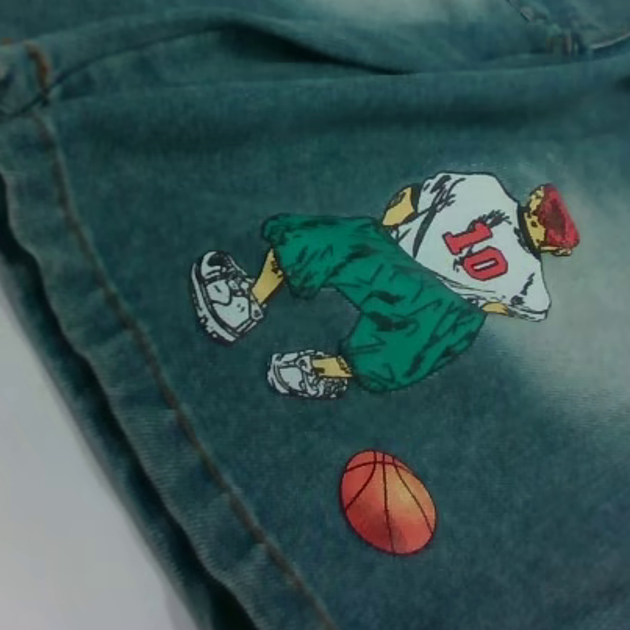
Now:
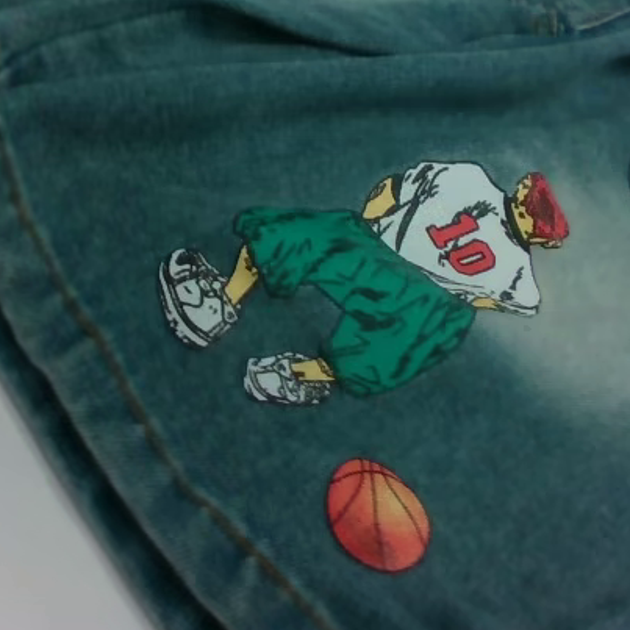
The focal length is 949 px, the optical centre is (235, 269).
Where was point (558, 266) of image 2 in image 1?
[568, 273]
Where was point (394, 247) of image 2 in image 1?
[411, 253]
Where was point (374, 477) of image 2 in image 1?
[386, 468]
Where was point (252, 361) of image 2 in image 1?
[276, 357]
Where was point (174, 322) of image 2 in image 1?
[204, 319]
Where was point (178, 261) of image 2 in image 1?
[210, 263]
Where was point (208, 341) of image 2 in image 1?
[236, 337]
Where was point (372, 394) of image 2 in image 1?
[387, 391]
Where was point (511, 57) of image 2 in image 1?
[526, 75]
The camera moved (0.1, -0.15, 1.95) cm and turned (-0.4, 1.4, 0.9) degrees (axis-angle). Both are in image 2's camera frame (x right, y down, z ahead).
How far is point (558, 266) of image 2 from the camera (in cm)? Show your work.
Same point in image 1: (568, 273)
Lens distortion: small
With the camera's turn undone = (568, 273) rotated by (0.4, -1.4, -0.9) degrees = (542, 261)
Shift in x = 542 − 558 = -16 px
Pixels from centre = 542 − 235 = 307 px
Depth = (focal length × move right − pixels from centre × move ahead) / shift = (949 × 0.1 − 307 × 1.95) / (-16) = (94.9 − 598.65) / (-16) = -503.75 / (-16) = 31.5 cm
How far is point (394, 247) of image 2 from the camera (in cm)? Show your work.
Same point in image 1: (411, 253)
Lens distortion: small
With the camera's turn undone = (411, 253) rotated by (0.4, -1.4, -0.9) degrees = (387, 244)
Shift in x = 387 − 394 = -7 px, too small to triangulate
Estimated depth ≈ 27.7 cm
